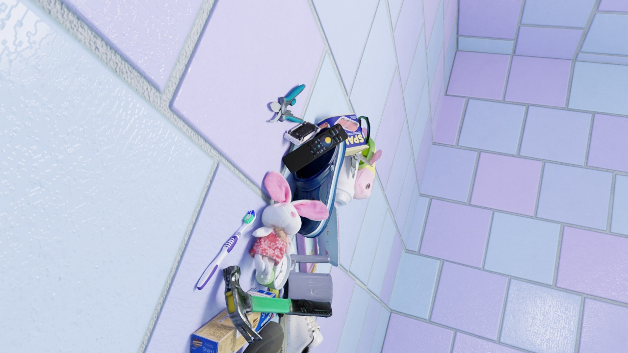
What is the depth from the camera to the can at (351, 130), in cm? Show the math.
Edge pixels: (333, 115), (356, 153)
Physical size parallel to the image plane: about 10.7 cm
Apparent size = sqrt((356 - 333)^2 + (153 - 115)^2) = 44 px
Focal length: about 450 px
Depth = focal length * physical size / apparent size = 450 * 10.7 / 44 = 109.4 cm
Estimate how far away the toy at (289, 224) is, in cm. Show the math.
Edge pixels: (256, 272), (324, 204)
Physical size parallel to the image plane: about 19.0 cm
Apparent size = sqrt((324 - 256)^2 + (272 - 204)^2) = 96 px
Depth = focal length * physical size / apparent size = 450 * 19.0 / 96 = 89.1 cm
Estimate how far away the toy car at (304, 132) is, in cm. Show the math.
Edge pixels: (288, 141), (316, 124)
Physical size parallel to the image plane: about 6.8 cm
Apparent size = sqrt((316 - 288)^2 + (141 - 124)^2) = 33 px
Depth = focal length * physical size / apparent size = 450 * 6.8 / 33 = 92.7 cm
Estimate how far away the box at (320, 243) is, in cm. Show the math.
Edge pixels: (334, 205), (337, 266)
Physical size parallel to the image plane: about 15.2 cm
Apparent size = sqrt((337 - 334)^2 + (266 - 205)^2) = 61 px
Depth = focal length * physical size / apparent size = 450 * 15.2 / 61 = 112.1 cm
